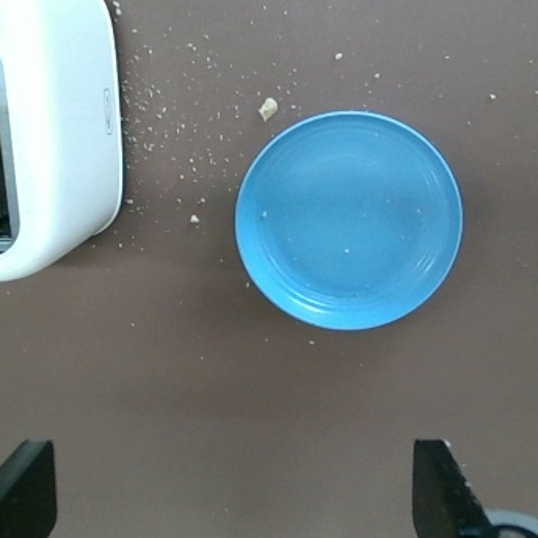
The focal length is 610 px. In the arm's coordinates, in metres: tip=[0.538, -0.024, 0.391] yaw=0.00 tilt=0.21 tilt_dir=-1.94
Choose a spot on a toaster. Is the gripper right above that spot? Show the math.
Toaster: at (10, 32)
Where the gripper would land: (296, 171)
Offset right in the picture: about -0.171 m
Offset up in the picture: about 0.118 m
Picture right, in the arm's axes = (cos(yaw), sin(yaw)) = (cos(0.00), sin(0.00)) = (1.000, 0.000)
Picture up, in the arm's axes = (-sin(yaw), cos(yaw)) = (0.000, 1.000)
Move = offset right * picture right + offset up * picture up = -0.171 * (1.000, 0.000) + 0.118 * (0.000, 1.000) = (-0.171, 0.118) m
Goal = tip + move = (0.538, -0.024) + (-0.171, 0.118) = (0.367, 0.094) m
Length of the move = sqrt((-0.171)^2 + 0.118^2) = 0.208 m
Lined up (within 0.02 m)? 0.208 >= 0.02, so no
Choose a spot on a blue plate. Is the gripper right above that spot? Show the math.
Blue plate: at (348, 209)
Where the gripper would land: (296, 171)
Offset right in the picture: about 0.047 m
Offset up in the picture: about -0.036 m
Picture right, in the arm's axes = (cos(yaw), sin(yaw)) = (cos(0.00), sin(0.00)) = (1.000, 0.000)
Picture up, in the arm's axes = (-sin(yaw), cos(yaw)) = (0.000, 1.000)
Move = offset right * picture right + offset up * picture up = 0.047 * (1.000, 0.000) + (-0.036) * (0.000, 1.000) = (0.047, -0.036) m
Goal = tip + move = (0.538, -0.024) + (0.047, -0.036) = (0.585, -0.060) m
Length of the move = sqrt(0.047^2 + (-0.036)^2) = 0.059 m
Lined up (within 0.02 m)? 0.059 >= 0.02, so no
